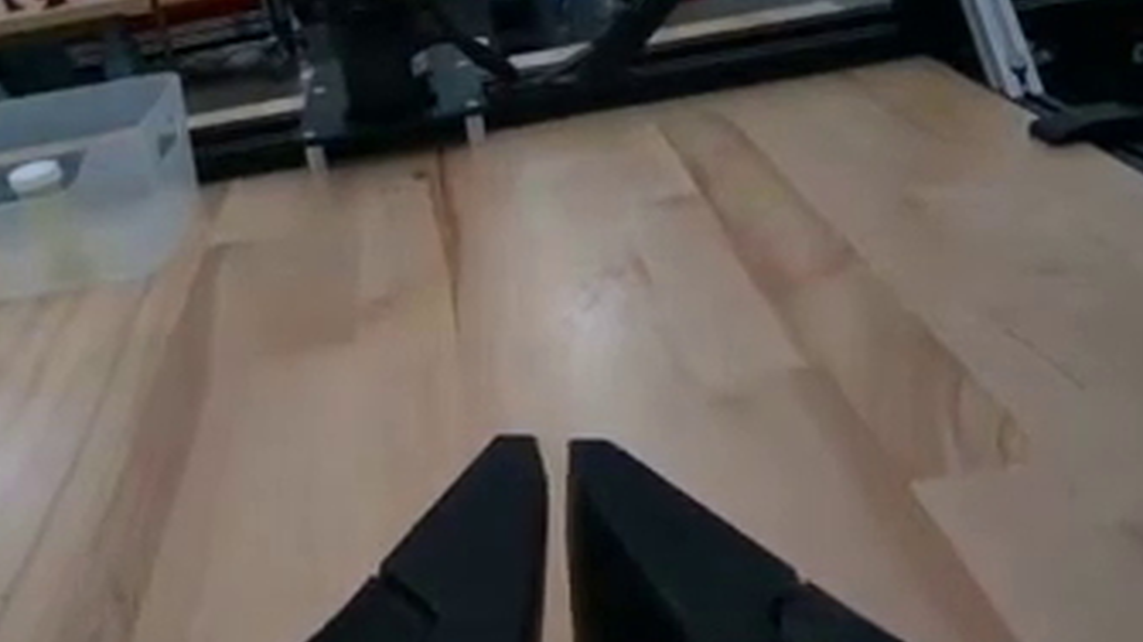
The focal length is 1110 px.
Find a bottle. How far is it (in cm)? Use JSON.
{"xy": [39, 179], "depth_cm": 59.4}
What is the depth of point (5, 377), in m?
0.527
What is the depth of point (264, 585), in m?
0.359
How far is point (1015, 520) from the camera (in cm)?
33.1
